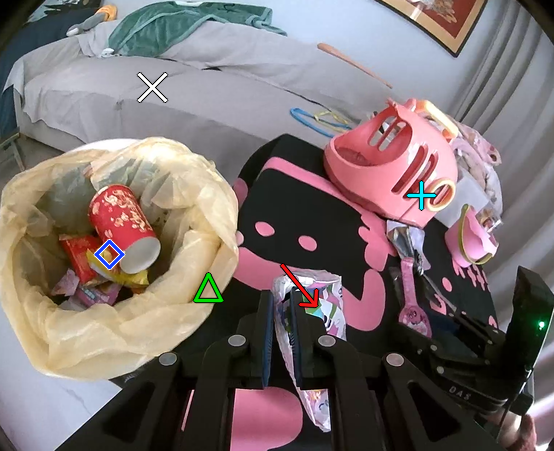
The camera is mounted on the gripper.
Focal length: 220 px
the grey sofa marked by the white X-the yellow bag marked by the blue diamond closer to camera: the yellow bag
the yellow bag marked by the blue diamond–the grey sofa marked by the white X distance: 70.2 cm
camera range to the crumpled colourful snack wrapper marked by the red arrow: 12.6 cm
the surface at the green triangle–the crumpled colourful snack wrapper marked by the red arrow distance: 7.0 cm
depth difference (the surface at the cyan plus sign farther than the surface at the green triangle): 12.1 cm
